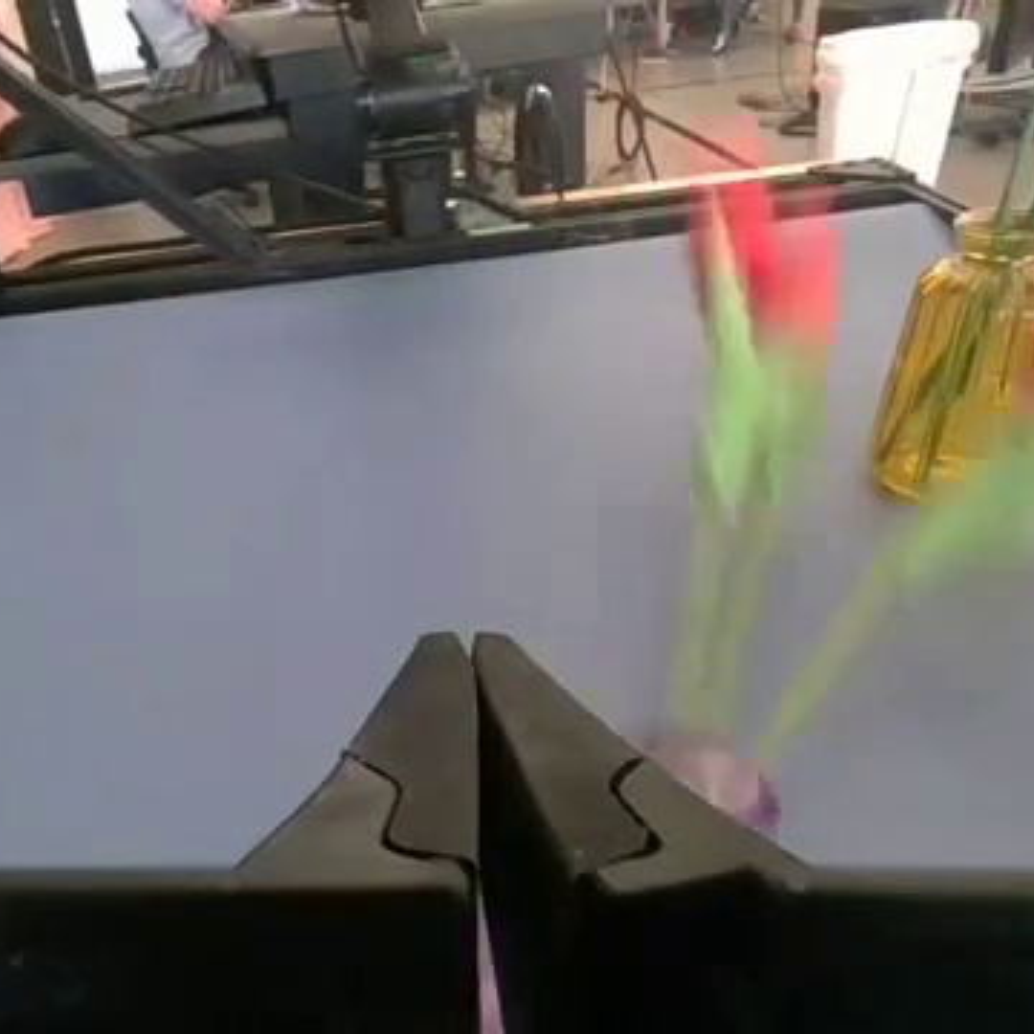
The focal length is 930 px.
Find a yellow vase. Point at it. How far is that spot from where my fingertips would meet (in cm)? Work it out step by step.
Where the fingertips would meet: at (471, 680), depth ≈ 10.9 cm
Yellow vase: at (989, 328), depth ≈ 34.9 cm
Ahead = object depth − fingertip depth = 34.9 − 10.9 = 24.0 cm
Right of the fingertips ≈ 22.0 cm
Down from the fingertips ≈ -9.2 cm
Straight-line distance = √(ahead² + right² + down²) = √(24.0² + 22.0² + (-9.2)²) = 33.8 cm
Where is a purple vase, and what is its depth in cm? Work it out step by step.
Position in the image: (696, 756)
Edges: (661, 733), (780, 813)
Span in pixels = √((780 − 661)² + (813 − 733)²) = 143 px
Real span ≈ 4.2 cm
Depth = focal length × real span / span in pixels = 930 × 4.2 / 143 = 27.3 cm
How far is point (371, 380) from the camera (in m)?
0.565
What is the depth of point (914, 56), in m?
2.921
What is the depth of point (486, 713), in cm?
8.4
